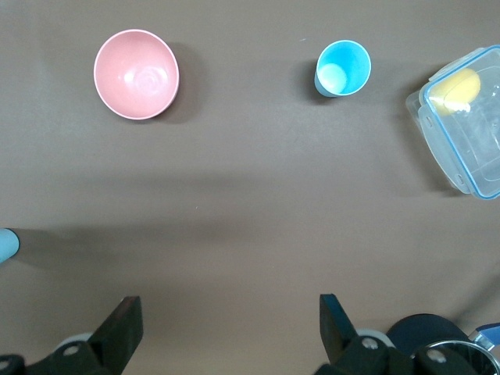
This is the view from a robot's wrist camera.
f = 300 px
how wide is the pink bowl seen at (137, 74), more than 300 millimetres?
No.

